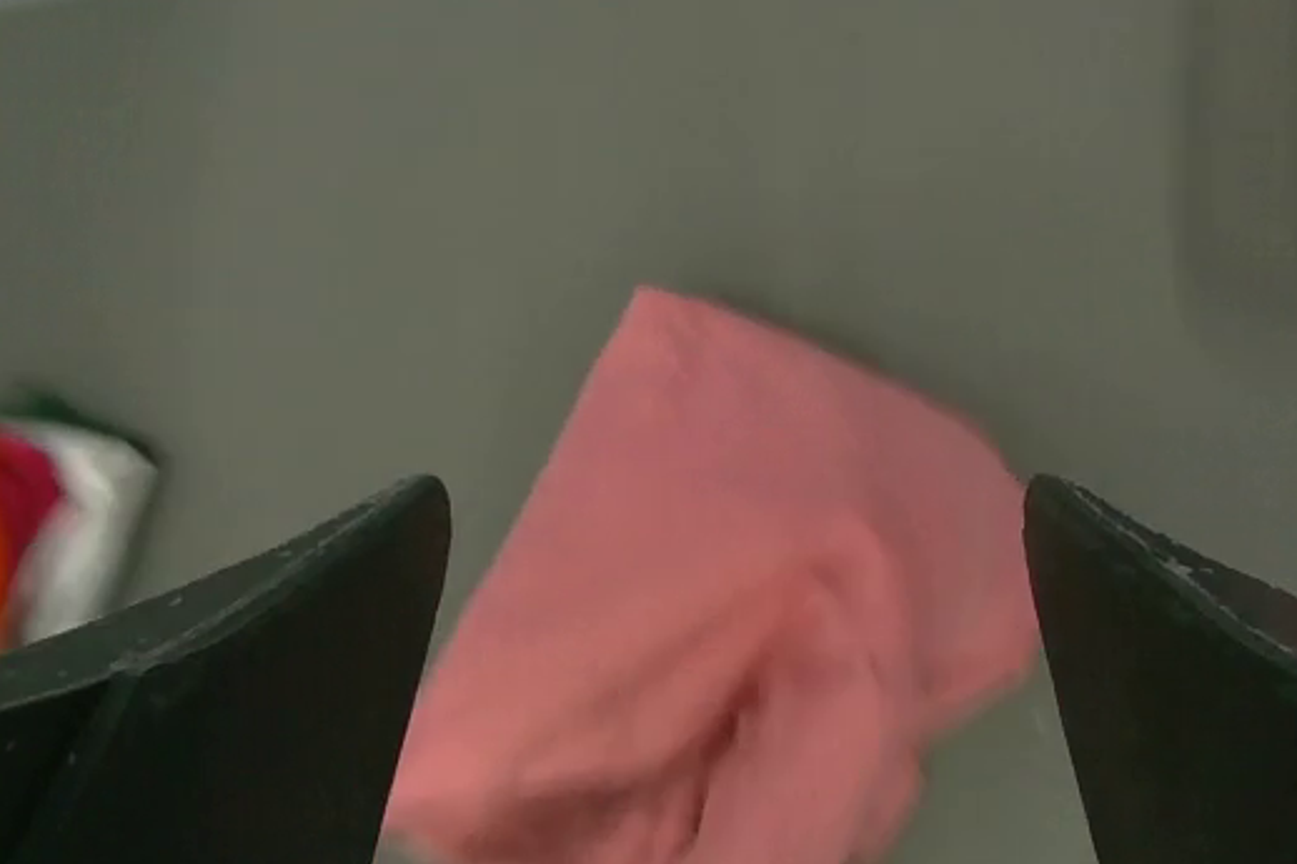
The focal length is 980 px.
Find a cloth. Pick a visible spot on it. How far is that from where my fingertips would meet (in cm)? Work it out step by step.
Where the fingertips would meet: pixel (734, 490), depth ≈ 14.9 cm
Cloth: pixel (754, 584), depth ≈ 36.2 cm
Forward = object depth - fingertip depth = 36.2 - 14.9 = 21.3 cm
Right of the fingertips ≈ 0.2 cm
Down from the fingertips ≈ 6.4 cm
Straight-line distance = √(forward² + right² + down²) = √(21.3² + 0.2² + 6.4²) = 22.2 cm
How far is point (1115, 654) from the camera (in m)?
0.113
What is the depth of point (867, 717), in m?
0.359
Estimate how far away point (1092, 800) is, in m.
0.121
